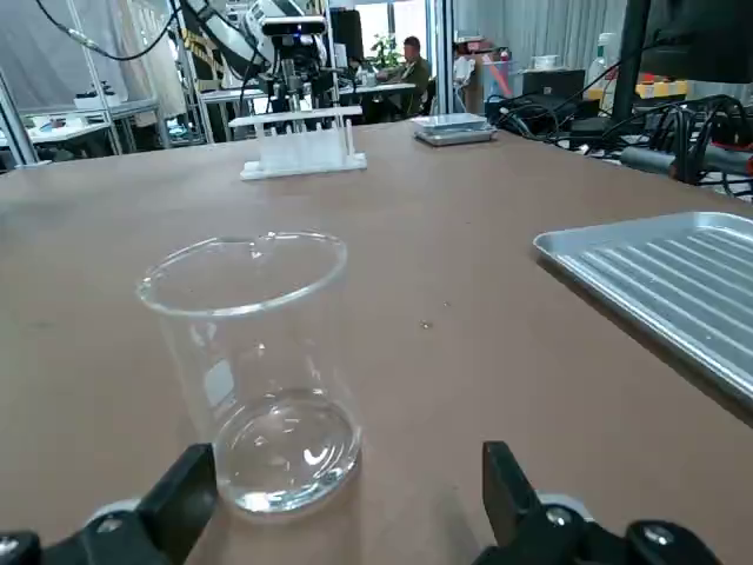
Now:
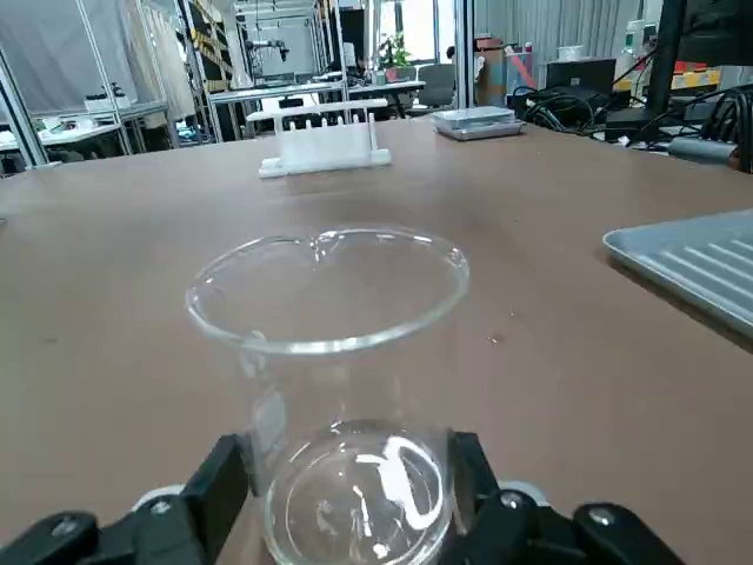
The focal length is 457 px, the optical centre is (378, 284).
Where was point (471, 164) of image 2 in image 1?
[439, 169]
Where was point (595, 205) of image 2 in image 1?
[541, 209]
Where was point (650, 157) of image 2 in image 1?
[600, 165]
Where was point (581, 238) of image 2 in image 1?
[521, 239]
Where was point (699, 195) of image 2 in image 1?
[633, 202]
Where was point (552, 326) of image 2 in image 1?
[475, 314]
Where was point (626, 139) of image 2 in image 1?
[586, 147]
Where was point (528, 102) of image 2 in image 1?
[502, 110]
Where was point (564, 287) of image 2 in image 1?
[494, 282]
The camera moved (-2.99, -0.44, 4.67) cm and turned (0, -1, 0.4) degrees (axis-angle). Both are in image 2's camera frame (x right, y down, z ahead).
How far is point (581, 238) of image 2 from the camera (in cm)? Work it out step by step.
In image 1: (521, 239)
Lens distortion: small
With the camera's turn undone = (521, 239) rotated by (0, 1, -0.4) degrees = (529, 238)
Disparity in x = 529 - 581 = -52 px
Pixels from centre = 529 - 378 = 151 px
Depth = (focal length * move right - pixels from centre * move ahead) / disparity = (457 * (-2.99) - 151 * 4.67) / (-52) = (-1366.43 - 705.17) / (-52) = -2071.6 / (-52) = 39.8 cm
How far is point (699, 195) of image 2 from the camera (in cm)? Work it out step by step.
In image 1: (633, 202)
Lens distortion: small
With the camera's turn undone = (633, 202) rotated by (0, 1, -0.4) degrees = (643, 199)
Disparity in x = 643 - 699 = -56 px
Pixels from centre = 643 - 378 = 265 px
Depth = (focal length * move right - pixels from centre * move ahead) / disparity = (457 * (-2.99) - 265 * 4.67) / (-56) = (-1366.43 - 1237.55) / (-56) = -2603.98 / (-56) = 46.5 cm
